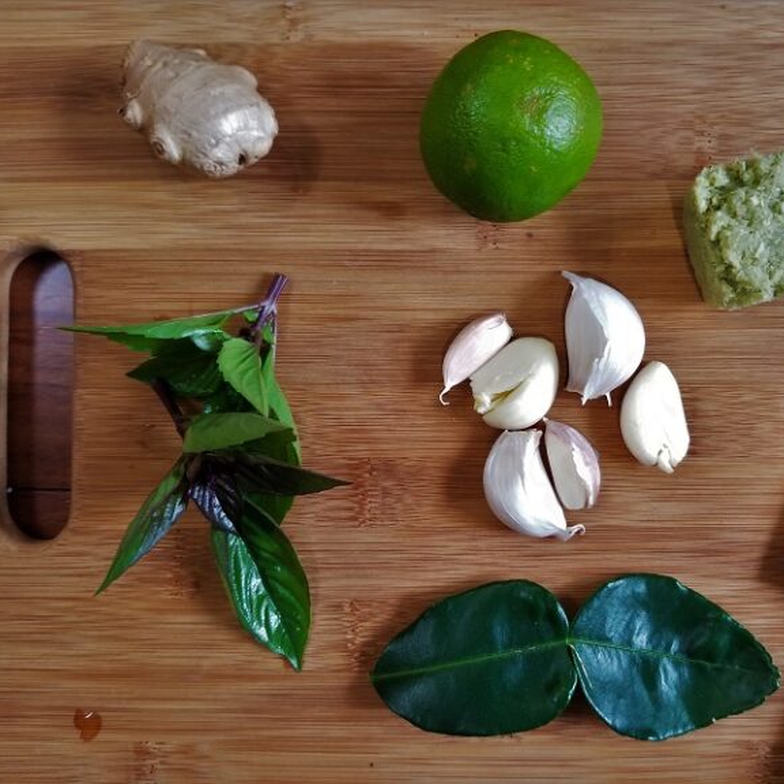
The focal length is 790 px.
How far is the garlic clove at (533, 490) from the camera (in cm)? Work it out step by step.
Opposite edges: (502, 432), (550, 538)
Real span ~ 3.6 cm
Span in the image = sqrt((550 - 502)**2 + (538 - 432)**2) = 116 px
Depth = focal length * real span / span in the image = 790 * 3.6 / 116 = 24.5 cm
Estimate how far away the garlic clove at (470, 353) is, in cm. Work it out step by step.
Opposite edges: (510, 325), (438, 399)
Real span ~ 3.3 cm
Span in the image = sqrt((510 - 438)**2 + (399 - 325)**2) = 103 px
Depth = focal length * real span / span in the image = 790 * 3.3 / 103 = 25.3 cm
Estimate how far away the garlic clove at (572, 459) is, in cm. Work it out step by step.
Opposite edges: (559, 421), (578, 510)
Real span ~ 2.8 cm
Span in the image = sqrt((578 - 559)**2 + (510 - 421)**2) = 91 px
Depth = focal length * real span / span in the image = 790 * 2.8 / 91 = 24.3 cm
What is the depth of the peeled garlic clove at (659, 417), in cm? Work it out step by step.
Opposite edges: (646, 363), (671, 473)
Real span ~ 3.5 cm
Span in the image = sqrt((671 - 646)**2 + (473 - 363)**2) = 113 px
Depth = focal length * real span / span in the image = 790 * 3.5 / 113 = 24.5 cm
